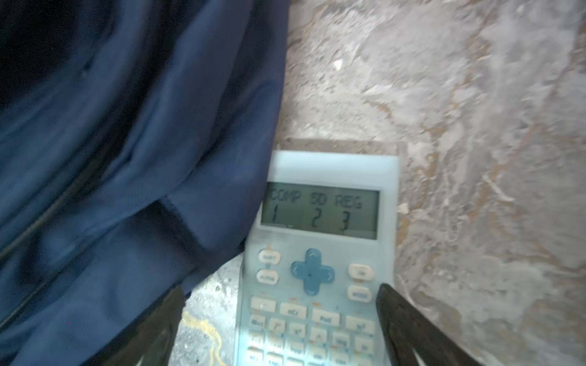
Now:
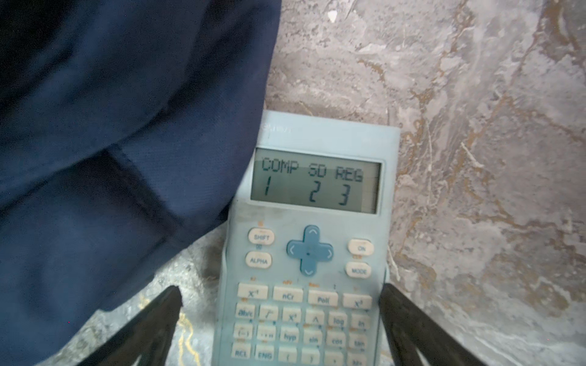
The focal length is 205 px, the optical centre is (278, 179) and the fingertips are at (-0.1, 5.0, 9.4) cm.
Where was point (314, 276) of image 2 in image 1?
[316, 296]
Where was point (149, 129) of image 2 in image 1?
[186, 182]
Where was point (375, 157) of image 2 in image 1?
[373, 185]
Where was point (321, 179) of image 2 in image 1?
[322, 206]
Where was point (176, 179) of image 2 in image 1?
[205, 219]
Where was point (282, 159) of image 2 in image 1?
[287, 189]
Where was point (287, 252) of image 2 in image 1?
[292, 272]
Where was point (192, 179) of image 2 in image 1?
[216, 217]
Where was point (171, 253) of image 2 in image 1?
[201, 277]
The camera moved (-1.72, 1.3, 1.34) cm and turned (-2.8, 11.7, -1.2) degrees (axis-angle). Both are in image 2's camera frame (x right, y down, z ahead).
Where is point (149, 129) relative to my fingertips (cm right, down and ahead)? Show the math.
Match in image 1: (186, 182)
Lens distortion: small, but non-square pixels can throw off triangulation
Estimated depth ≈ 8.0 cm
Right of the camera = (x - centre x) * depth / focal length = (149 - 278) * 8.0 / 205 = -5.0 cm
Down from the camera = (y - centre y) * depth / focal length = (129 - 179) * 8.0 / 205 = -2.0 cm
Offset = (right, down, depth) - fingertips = (-5.0, -2.0, 8.0) - (-0.1, 5.0, 9.4) = (-4.9, -7.0, -1.4) cm
Would closing now pinch that exact spot? no
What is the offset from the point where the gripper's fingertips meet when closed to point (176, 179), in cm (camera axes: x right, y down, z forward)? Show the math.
Match in image 1: (205, 219)
Lens distortion: small, but non-square pixels can throw off triangulation
Estimated depth ≈ 8.2 cm
Right of the camera = (x - centre x) * depth / focal length = (176 - 278) * 8.2 / 205 = -4.1 cm
Down from the camera = (y - centre y) * depth / focal length = (179 - 179) * 8.2 / 205 = 0.0 cm
Offset = (right, down, depth) - fingertips = (-4.1, 0.0, 8.2) - (-0.1, 5.0, 9.4) = (-4.0, -5.0, -1.2) cm
Would closing now pinch that exact spot? no
